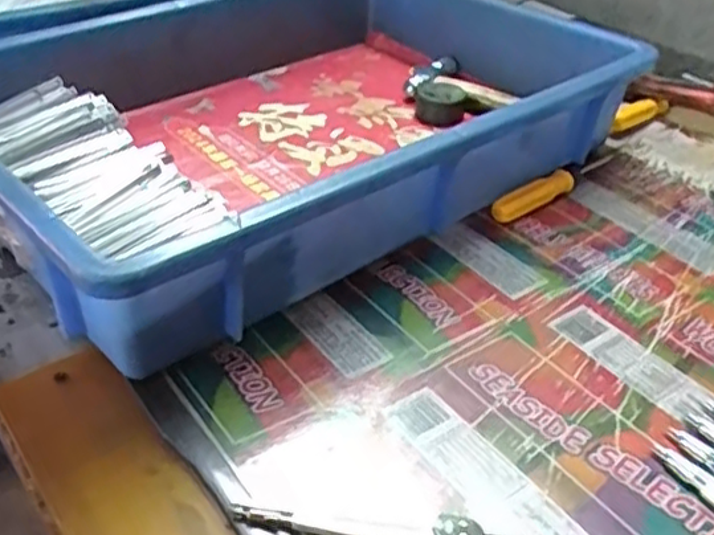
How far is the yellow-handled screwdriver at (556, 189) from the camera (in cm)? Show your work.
Edge pixels: (491, 217), (609, 157)
Actual size parallel to the image plane ≈ 8.9 cm
Size in pixels = √((609 - 491)² + (217 - 157)²) = 132 px
Focal length ≈ 770 px
Distance = focal length × actual size / size in pixels = 770 × 8.9 / 132 = 51.9 cm
